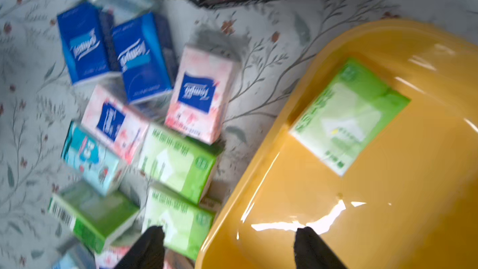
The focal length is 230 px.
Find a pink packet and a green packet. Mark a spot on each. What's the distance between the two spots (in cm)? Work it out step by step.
Pink packet: pixel (111, 121), depth ≈ 23.6 cm
Green packet: pixel (358, 104), depth ≈ 15.4 cm
Gap across the image ≈ 21.3 cm
Depth gap = 23.6 - 15.4 = 8.2 cm
Total distance = √(gap across the image² + depth gap²) = √(21.3² + 8.2²) = 22.8 cm
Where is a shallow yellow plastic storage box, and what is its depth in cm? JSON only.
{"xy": [439, 218], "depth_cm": 18.2}
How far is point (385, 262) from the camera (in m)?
0.20
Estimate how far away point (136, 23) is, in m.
0.22
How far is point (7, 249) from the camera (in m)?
0.35
